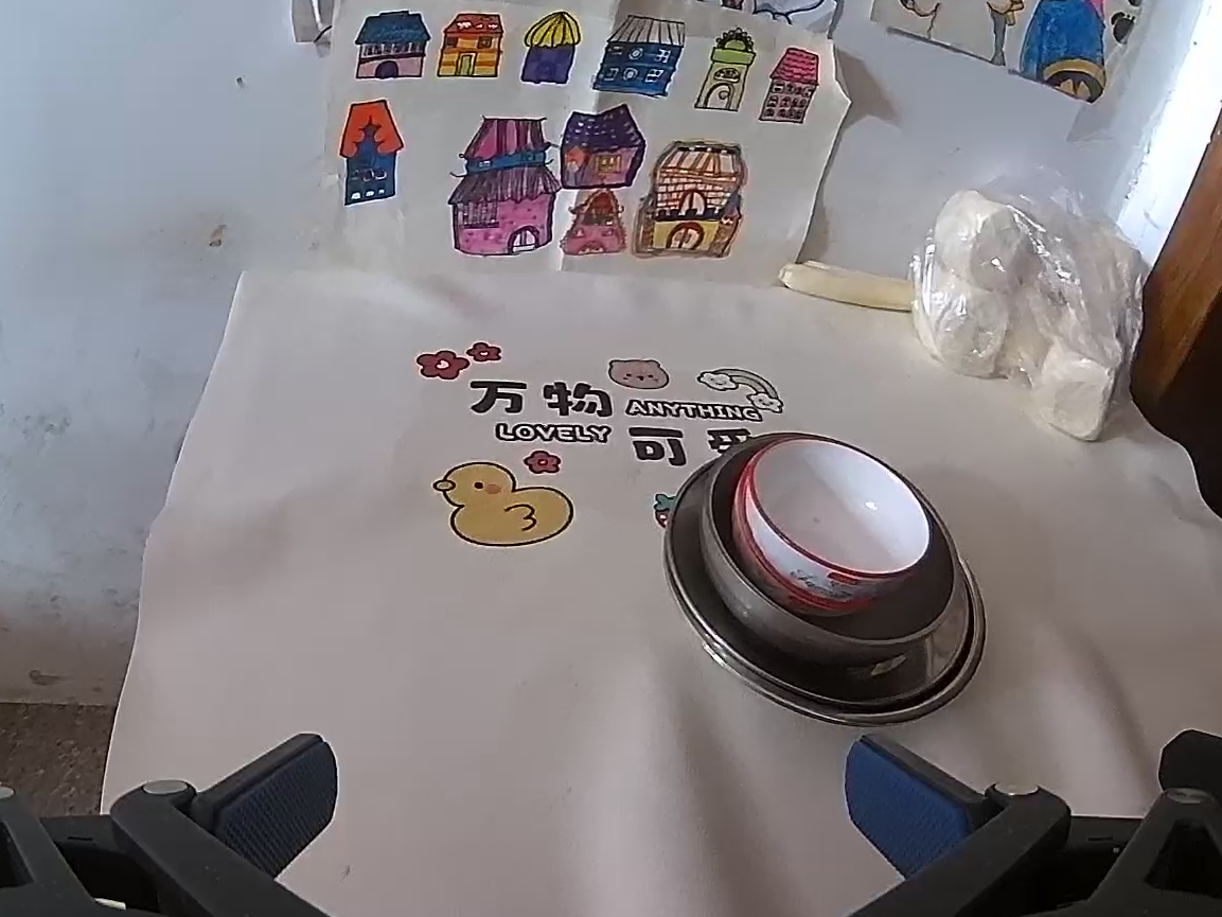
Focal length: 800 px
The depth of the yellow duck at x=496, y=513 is 0.40 meters.
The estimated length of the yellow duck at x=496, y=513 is 0.07 meters.
